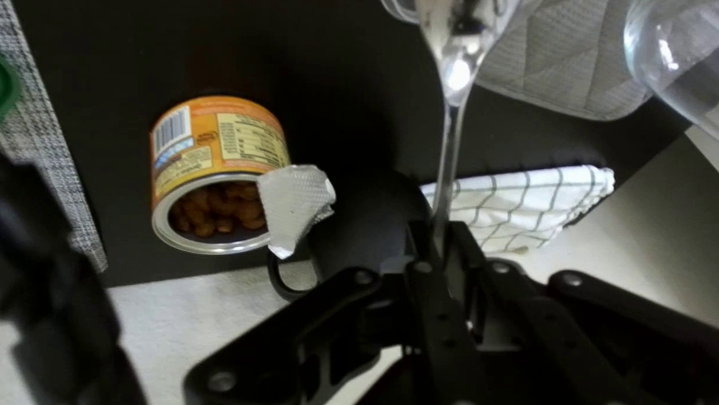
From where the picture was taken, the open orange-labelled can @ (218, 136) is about 9.3 inches away.
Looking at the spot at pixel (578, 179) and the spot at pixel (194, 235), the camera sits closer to the spot at pixel (194, 235).
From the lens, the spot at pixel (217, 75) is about 9.6 inches away.
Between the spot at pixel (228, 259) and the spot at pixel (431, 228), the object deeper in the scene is the spot at pixel (228, 259).
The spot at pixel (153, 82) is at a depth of 9.3 inches.
